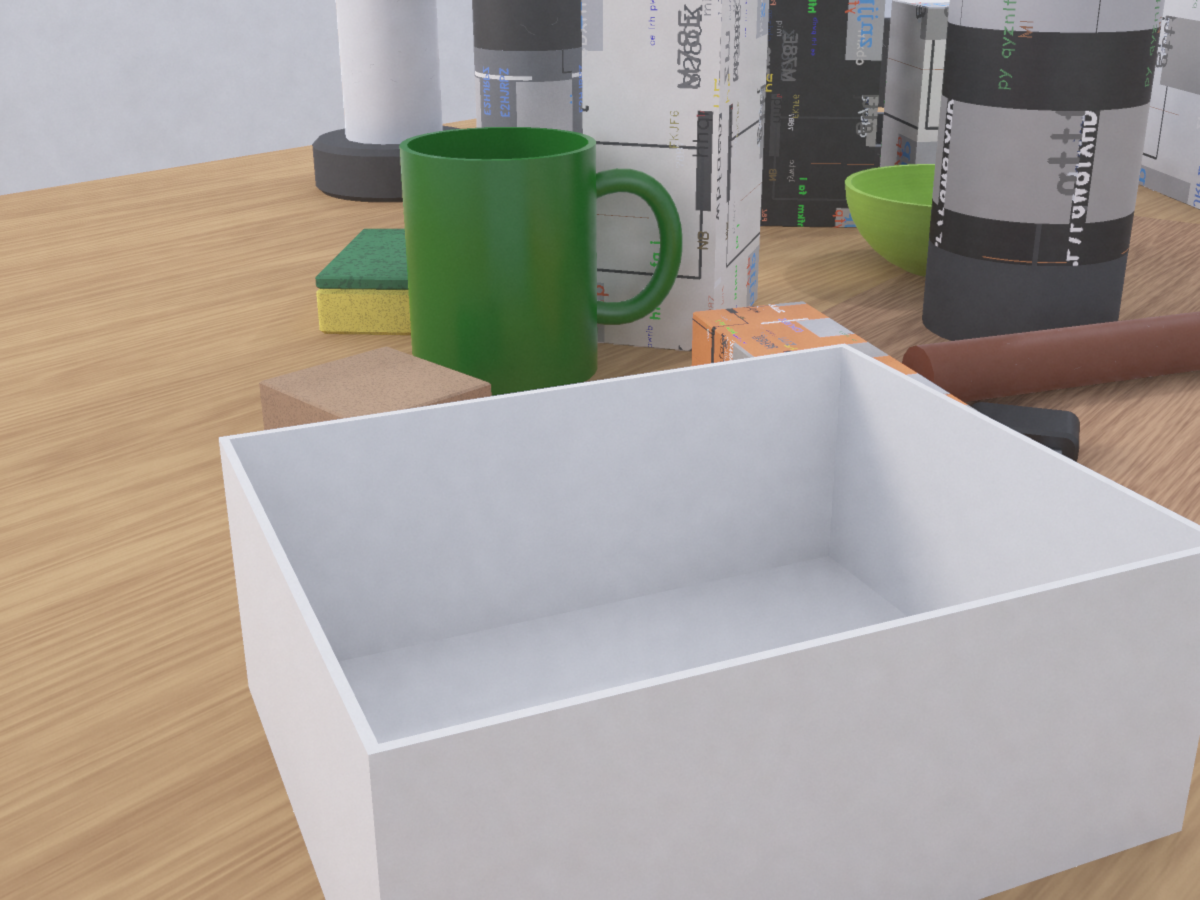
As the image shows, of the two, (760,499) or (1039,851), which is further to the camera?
(760,499)

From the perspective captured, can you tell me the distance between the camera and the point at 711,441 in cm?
38.5

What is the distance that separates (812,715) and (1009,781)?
5.5 centimetres

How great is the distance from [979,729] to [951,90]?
40.1 centimetres

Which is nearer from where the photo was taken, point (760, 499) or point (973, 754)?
point (973, 754)

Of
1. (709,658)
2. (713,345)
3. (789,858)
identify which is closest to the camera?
(789,858)

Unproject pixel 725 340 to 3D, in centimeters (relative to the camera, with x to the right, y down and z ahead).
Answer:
(4.6, -4.0, 50.2)

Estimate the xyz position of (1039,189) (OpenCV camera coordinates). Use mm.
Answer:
(185, -110, 576)

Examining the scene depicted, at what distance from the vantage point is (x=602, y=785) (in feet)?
0.752

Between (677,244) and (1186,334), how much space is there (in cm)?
21.2

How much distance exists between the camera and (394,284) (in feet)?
2.050

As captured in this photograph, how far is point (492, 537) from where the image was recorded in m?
0.367

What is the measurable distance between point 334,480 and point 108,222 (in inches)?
23.07

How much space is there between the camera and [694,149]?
576 mm

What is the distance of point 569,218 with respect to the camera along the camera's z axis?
1.774ft

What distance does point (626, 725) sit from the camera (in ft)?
0.744

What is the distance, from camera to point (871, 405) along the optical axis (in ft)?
1.255
